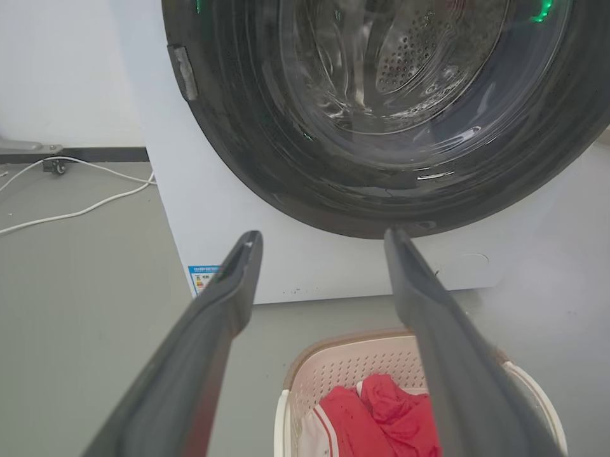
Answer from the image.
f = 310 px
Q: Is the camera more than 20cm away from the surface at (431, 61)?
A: yes
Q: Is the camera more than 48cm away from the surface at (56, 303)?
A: yes
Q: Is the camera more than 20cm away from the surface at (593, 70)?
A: yes
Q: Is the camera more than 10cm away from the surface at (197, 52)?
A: yes
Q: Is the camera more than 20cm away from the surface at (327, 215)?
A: yes
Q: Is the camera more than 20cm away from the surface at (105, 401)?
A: yes
